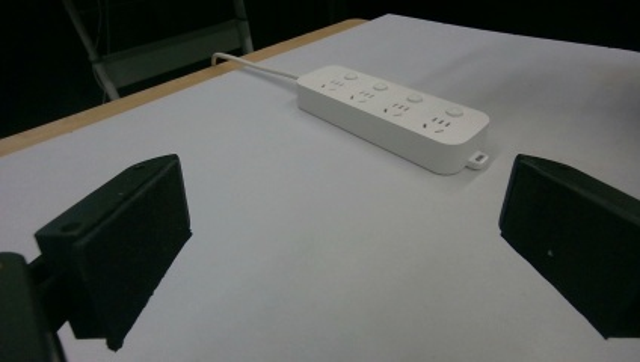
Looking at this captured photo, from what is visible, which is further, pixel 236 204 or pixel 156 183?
pixel 236 204

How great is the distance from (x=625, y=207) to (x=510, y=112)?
0.33 meters

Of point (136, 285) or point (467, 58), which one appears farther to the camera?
point (467, 58)

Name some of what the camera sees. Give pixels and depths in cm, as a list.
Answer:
- strip [393,115]: 30.0 cm

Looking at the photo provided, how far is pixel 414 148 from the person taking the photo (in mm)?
286

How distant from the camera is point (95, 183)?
0.988 feet

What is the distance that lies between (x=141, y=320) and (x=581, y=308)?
0.21 metres

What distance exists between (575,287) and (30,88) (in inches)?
75.11

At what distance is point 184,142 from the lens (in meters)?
0.34

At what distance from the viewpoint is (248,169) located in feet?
0.99

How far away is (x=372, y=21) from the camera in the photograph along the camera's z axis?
2.173 feet

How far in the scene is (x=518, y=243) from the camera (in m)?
0.09

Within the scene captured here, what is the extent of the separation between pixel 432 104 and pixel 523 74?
204 mm

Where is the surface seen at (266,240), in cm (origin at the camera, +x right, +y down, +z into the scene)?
(-3.9, 4.3, 23.6)

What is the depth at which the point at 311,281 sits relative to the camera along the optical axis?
20.8cm

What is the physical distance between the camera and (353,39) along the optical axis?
0.58m

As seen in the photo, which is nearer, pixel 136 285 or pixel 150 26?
pixel 136 285

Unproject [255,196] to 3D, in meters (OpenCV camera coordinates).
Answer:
(-0.054, 0.013, 0.273)
